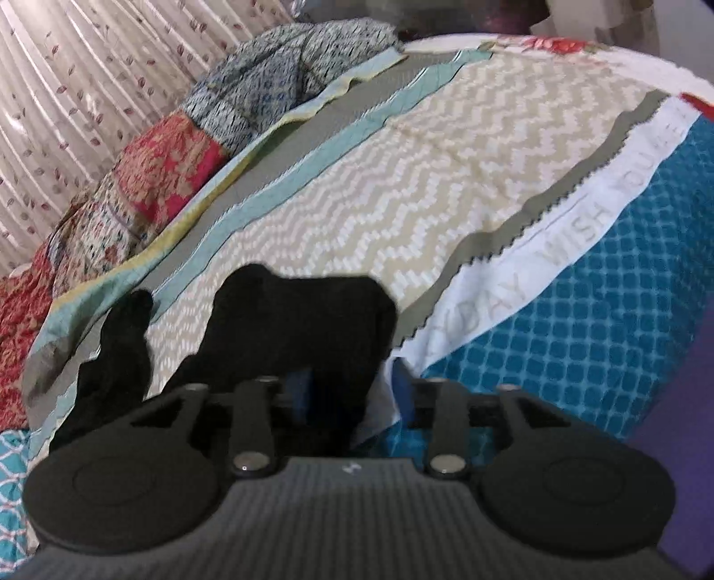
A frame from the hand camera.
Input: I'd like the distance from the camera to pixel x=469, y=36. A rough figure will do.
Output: 489mm
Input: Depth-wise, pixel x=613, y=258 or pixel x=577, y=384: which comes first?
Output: Pixel x=577, y=384
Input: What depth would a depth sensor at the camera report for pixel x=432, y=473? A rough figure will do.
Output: 52mm
